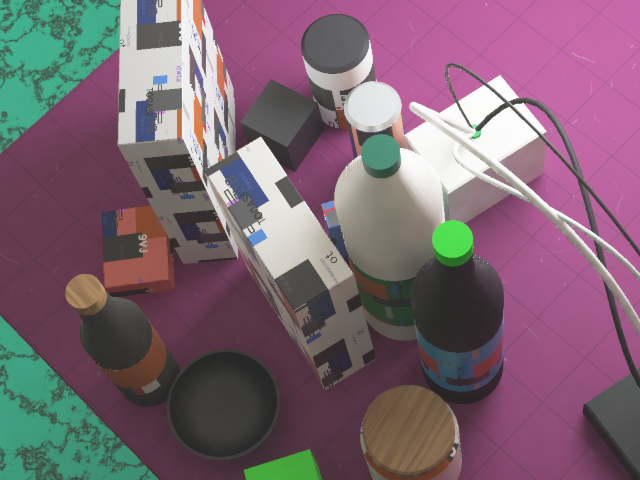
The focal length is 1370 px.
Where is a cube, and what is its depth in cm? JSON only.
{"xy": [284, 123], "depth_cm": 135.3}
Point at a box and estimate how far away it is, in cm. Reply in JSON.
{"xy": [136, 253], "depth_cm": 134.7}
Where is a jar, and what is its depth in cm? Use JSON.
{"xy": [411, 436], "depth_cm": 115.2}
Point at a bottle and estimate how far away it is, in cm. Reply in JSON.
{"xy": [388, 228], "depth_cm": 108.6}
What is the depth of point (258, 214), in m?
1.137
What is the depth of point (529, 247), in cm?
133.1
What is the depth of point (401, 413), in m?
1.161
